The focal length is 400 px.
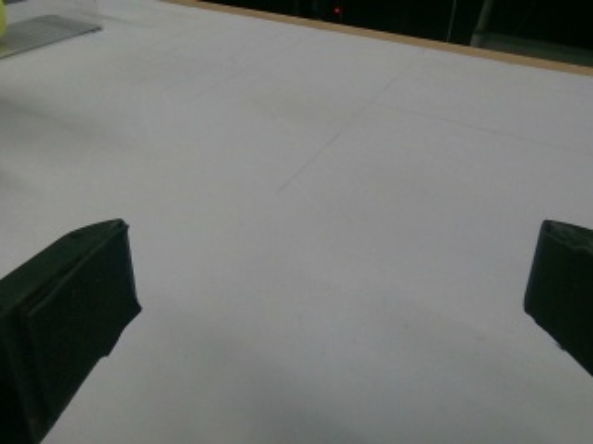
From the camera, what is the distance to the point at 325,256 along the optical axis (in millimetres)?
182

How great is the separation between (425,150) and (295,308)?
0.477 feet

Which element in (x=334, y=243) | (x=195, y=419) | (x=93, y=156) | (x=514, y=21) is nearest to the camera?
(x=195, y=419)

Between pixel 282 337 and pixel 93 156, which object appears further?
pixel 93 156

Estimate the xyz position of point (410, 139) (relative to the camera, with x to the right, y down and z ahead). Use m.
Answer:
(0.074, -0.054, 0.262)

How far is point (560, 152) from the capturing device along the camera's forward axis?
0.829 feet

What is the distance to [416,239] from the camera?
7.53 inches

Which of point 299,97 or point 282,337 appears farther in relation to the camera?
point 299,97

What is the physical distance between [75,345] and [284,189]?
0.522 feet

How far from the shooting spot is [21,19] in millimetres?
450

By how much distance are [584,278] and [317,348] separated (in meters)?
0.091

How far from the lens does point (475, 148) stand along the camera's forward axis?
0.254 m

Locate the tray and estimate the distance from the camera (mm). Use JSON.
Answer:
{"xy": [41, 34], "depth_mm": 413}

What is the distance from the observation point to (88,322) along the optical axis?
7.1 cm

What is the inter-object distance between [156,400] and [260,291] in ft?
0.182

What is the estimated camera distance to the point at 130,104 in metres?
0.296

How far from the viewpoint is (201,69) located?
1.149ft

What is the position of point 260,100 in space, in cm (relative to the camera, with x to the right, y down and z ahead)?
(-2.7, -9.1, 30.3)
